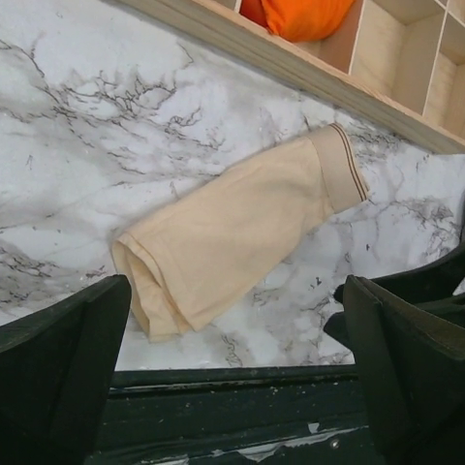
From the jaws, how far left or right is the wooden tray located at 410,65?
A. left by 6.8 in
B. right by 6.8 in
B. right by 6.8 in
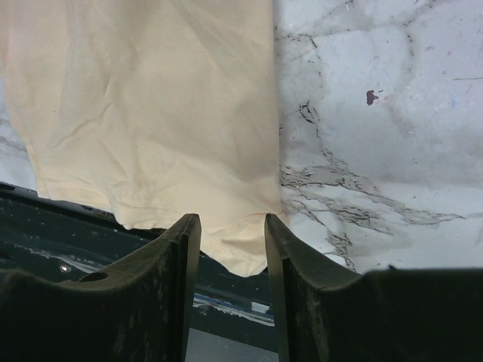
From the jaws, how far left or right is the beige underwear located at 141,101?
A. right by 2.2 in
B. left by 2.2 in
B. left by 2.2 in
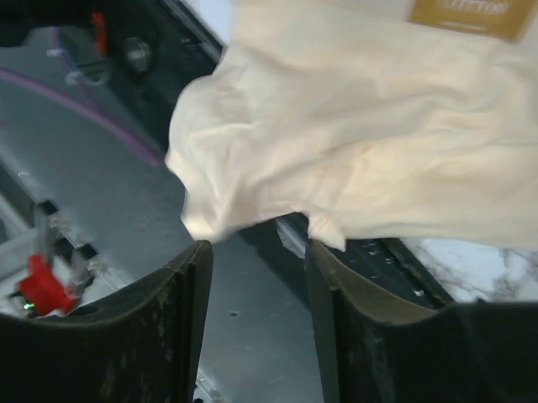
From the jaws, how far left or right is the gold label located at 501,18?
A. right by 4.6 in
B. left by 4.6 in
A. right by 4.6 in
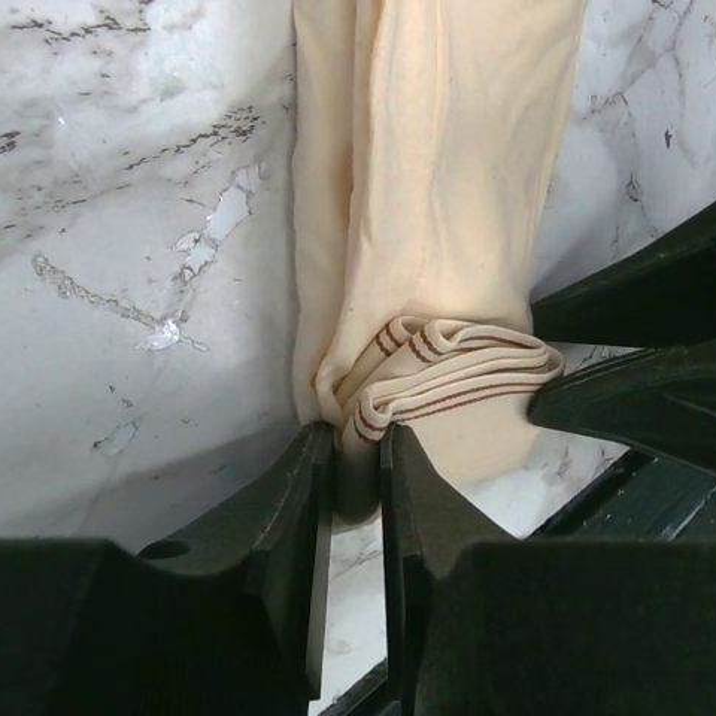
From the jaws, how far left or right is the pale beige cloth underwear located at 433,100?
Right by 0.7 in
